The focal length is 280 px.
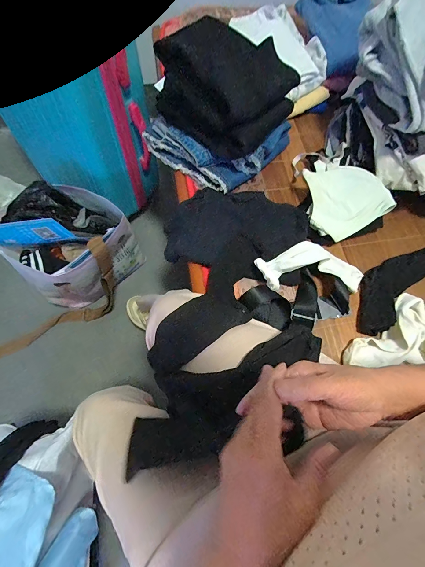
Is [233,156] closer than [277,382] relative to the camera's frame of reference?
No

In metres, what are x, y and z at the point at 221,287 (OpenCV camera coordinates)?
(0.017, 0.007, 0.547)

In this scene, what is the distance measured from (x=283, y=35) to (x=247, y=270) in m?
0.624

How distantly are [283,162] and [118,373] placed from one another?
816mm

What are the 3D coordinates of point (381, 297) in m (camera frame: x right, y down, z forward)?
(0.324, 0.027, 0.544)

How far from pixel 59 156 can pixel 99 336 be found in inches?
22.62

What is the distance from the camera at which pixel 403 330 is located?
0.486 metres

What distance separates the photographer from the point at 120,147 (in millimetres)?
806

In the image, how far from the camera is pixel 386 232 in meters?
0.620

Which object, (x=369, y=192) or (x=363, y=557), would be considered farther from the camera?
(x=369, y=192)

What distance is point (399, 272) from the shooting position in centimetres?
57.0

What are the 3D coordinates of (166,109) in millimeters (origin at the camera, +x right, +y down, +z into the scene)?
(-96, -366, 596)

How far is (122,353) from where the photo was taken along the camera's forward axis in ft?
3.199

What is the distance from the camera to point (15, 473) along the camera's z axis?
0.425 m

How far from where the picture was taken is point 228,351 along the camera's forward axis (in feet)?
1.382

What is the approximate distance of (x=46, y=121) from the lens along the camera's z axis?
0.764 m

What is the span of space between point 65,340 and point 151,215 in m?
0.536

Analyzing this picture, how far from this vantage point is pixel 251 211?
0.573m

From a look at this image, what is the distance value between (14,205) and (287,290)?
0.740 meters

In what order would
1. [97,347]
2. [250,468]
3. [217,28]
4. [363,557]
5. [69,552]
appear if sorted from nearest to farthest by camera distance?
[363,557], [250,468], [69,552], [217,28], [97,347]

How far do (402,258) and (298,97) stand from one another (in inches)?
17.50

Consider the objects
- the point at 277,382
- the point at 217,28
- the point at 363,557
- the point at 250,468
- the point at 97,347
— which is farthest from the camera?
the point at 97,347

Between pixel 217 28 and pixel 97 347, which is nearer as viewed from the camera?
pixel 217 28
